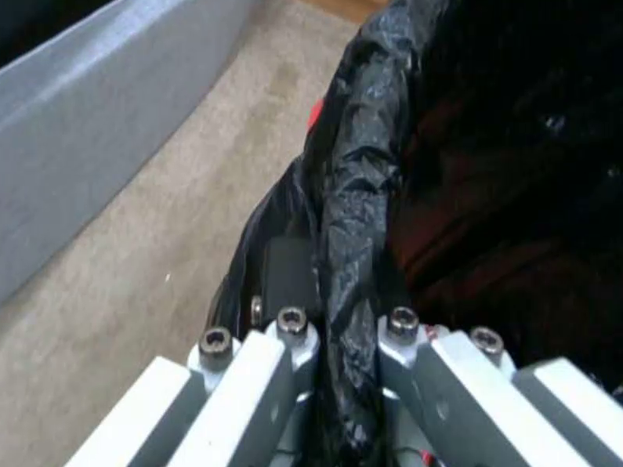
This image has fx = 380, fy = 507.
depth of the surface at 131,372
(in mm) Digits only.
423

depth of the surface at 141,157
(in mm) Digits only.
541

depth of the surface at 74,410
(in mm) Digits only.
392

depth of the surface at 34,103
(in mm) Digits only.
349

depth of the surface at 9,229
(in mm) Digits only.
381

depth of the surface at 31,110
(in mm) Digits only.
348

